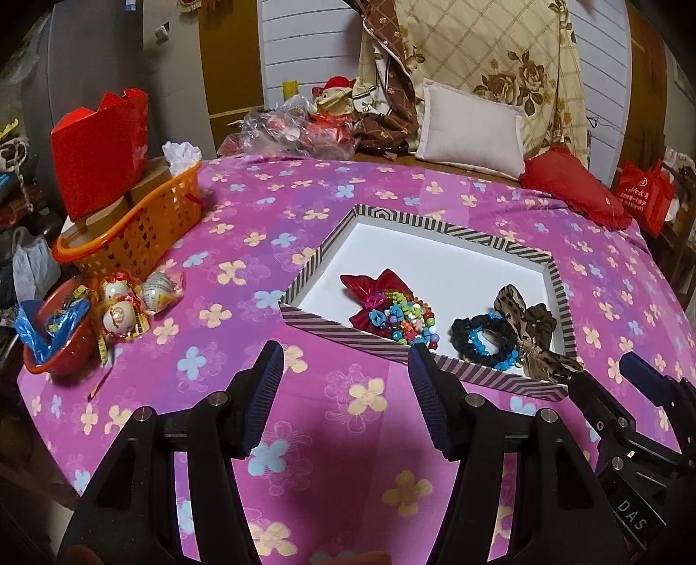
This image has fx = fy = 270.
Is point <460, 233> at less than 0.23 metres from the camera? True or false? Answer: false
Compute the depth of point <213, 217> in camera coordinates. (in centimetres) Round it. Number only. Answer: 49
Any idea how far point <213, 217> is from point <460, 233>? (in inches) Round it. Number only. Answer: 18
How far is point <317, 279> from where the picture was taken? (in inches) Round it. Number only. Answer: 13
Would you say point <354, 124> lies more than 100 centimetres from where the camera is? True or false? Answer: false
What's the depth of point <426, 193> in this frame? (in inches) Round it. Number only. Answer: 21
